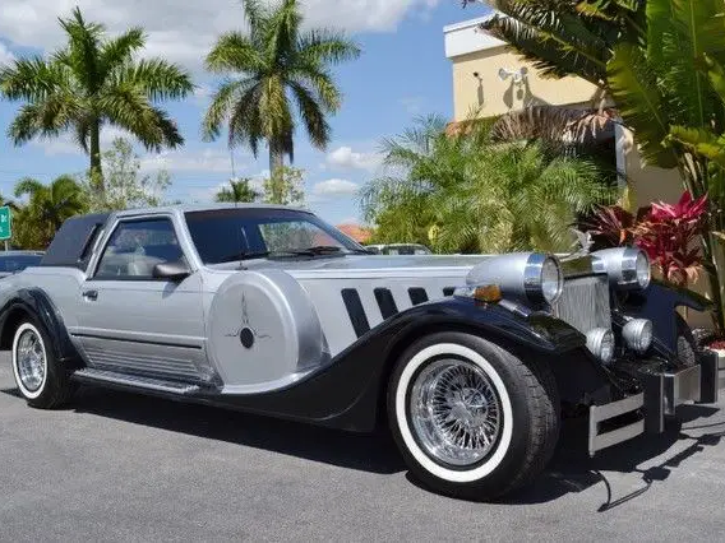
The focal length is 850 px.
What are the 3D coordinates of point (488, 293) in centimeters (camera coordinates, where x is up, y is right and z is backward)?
(-11, 62, -419)

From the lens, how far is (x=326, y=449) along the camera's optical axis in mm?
5359

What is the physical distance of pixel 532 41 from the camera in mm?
10847

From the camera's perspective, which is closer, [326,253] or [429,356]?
[429,356]

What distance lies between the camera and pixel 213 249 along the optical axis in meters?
5.90

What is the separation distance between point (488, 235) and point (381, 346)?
8.18 metres

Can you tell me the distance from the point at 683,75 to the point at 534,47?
272cm

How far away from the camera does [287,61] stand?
24.5 m

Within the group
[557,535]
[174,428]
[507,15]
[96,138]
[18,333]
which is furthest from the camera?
[96,138]

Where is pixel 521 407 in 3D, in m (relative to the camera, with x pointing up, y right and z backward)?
(-0.63, 0.74, -3.98)

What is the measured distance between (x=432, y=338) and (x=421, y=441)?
0.55 meters

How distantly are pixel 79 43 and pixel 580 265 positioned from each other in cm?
2222

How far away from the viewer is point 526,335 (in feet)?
12.9

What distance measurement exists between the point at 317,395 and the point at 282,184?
1813cm

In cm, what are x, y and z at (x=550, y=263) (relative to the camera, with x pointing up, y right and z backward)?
(4, 95, -432)

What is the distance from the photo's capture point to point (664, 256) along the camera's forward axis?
9310mm

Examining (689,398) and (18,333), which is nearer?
(689,398)

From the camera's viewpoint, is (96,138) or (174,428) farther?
(96,138)

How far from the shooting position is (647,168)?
12.3m

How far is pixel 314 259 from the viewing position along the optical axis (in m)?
5.88

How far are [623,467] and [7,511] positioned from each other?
128 inches

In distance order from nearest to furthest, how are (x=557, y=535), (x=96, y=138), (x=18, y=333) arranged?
(x=557, y=535) → (x=18, y=333) → (x=96, y=138)

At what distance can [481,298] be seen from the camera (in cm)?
420
